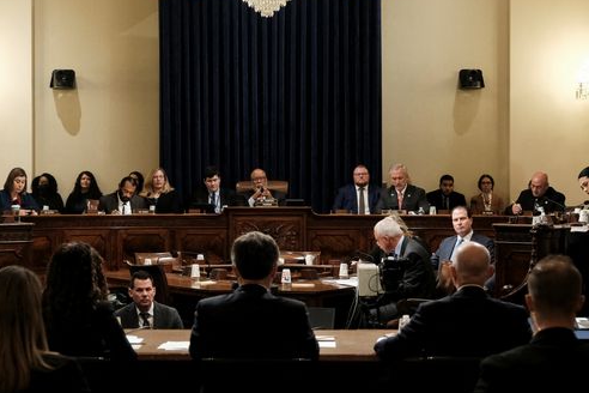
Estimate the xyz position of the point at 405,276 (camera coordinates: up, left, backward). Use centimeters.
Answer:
(-53, -74, -706)

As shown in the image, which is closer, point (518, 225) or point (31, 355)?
point (31, 355)

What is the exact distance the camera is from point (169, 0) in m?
14.0

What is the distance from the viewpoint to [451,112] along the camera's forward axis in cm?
1459

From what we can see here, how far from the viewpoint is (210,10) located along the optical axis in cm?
1407

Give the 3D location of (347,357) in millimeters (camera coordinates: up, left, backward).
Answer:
(-691, -228, -4505)

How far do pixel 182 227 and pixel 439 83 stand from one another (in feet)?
16.3

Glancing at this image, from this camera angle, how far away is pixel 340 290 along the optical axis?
7.77 m

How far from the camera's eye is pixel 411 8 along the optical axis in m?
14.5

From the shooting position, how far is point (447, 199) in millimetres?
13973

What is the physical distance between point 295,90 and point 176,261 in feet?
17.1

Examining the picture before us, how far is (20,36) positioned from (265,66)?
334cm

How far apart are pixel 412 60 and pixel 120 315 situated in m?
9.24

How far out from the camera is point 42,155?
14.4m

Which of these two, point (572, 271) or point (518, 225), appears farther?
point (518, 225)

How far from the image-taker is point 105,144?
14.5m

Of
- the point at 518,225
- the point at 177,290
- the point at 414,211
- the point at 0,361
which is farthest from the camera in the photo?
the point at 414,211

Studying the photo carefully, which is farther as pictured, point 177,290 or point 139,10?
point 139,10

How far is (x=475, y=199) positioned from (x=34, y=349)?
442 inches

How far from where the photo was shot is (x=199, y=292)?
25.6 feet

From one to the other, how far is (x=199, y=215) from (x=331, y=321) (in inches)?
193

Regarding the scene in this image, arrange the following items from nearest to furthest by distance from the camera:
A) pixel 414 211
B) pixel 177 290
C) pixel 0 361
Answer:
pixel 0 361, pixel 177 290, pixel 414 211

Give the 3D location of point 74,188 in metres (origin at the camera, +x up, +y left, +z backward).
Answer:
(0.10, 2.95, -13.99)
